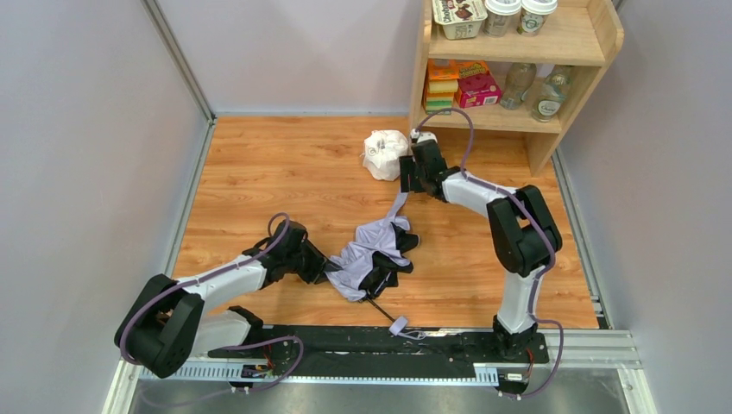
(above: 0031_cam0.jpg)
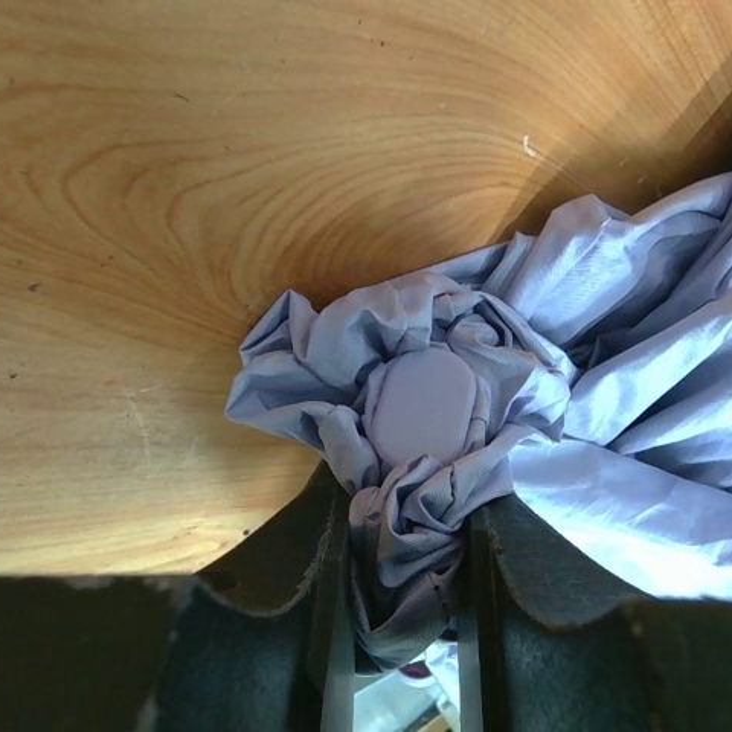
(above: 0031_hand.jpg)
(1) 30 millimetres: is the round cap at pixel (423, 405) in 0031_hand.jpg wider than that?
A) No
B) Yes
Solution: A
